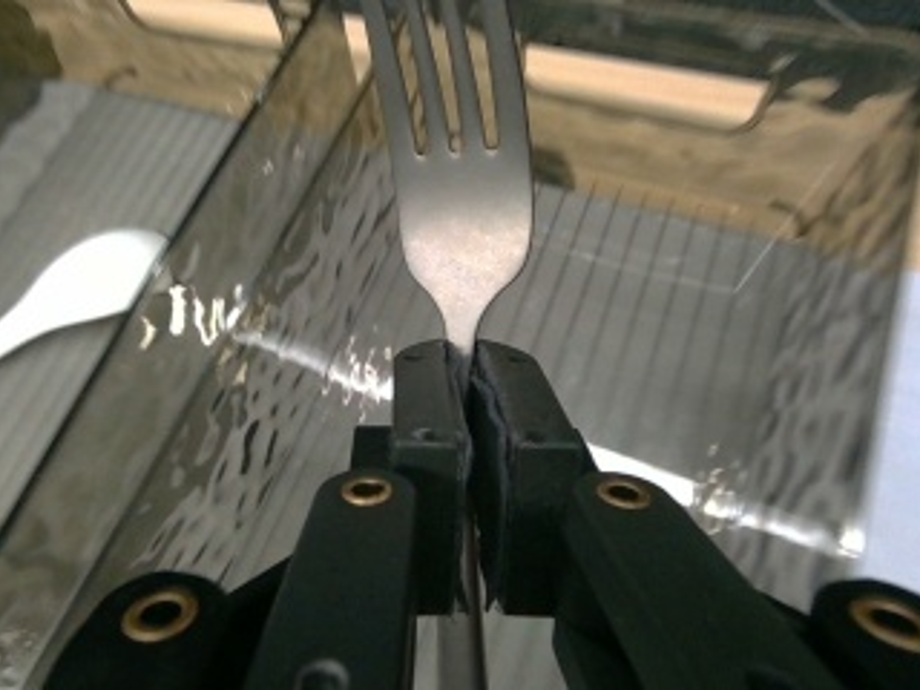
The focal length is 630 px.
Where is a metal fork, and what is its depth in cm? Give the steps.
Position in the image: (461, 179)
Endpoints: (395, 183), (528, 160)
Span in pixels = √((528 - 395)² + (183 - 160)²) = 135 px
True span ≈ 2.8 cm
Depth = focal length × true span / span in pixels = 630 × 2.8 / 135 = 13.1 cm
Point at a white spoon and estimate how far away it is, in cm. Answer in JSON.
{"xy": [84, 288], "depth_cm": 25.4}
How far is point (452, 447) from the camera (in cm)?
8.0
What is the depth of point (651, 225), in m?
0.24
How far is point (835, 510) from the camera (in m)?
0.14
